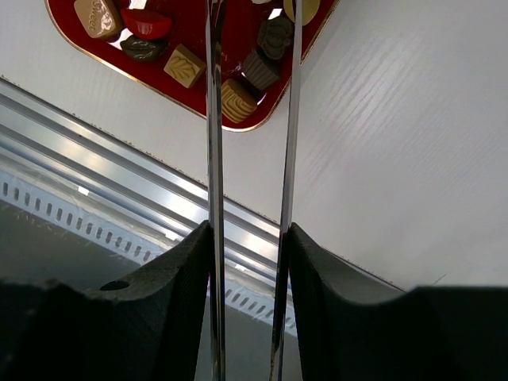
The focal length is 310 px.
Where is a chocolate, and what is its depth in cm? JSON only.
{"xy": [275, 32], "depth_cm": 19.5}
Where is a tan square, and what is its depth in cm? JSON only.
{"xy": [184, 67], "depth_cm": 21.4}
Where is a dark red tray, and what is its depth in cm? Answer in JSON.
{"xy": [246, 16], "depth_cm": 20.5}
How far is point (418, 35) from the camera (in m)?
0.20
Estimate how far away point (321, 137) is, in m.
0.25
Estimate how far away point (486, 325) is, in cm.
3.2
